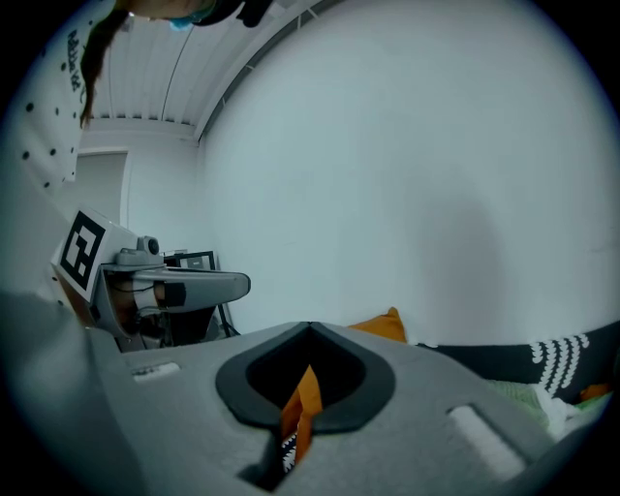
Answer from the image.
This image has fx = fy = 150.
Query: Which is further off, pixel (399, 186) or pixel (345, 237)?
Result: Pixel (345, 237)
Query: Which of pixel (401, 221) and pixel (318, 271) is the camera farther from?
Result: Pixel (318, 271)
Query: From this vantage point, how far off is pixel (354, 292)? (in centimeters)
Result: 51.7 centimetres
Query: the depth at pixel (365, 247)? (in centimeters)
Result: 47.2 centimetres
